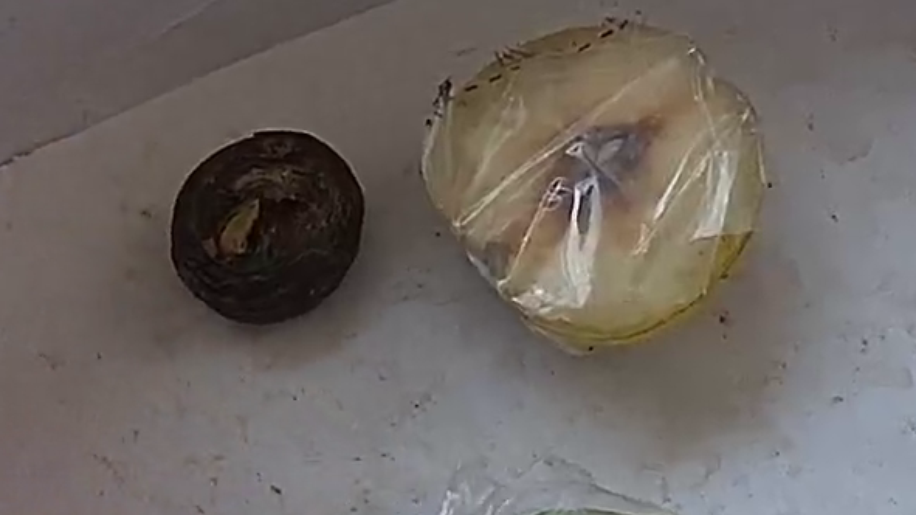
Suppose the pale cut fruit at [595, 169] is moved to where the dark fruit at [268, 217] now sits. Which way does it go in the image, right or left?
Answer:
left
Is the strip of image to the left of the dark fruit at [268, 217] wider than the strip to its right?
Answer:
no
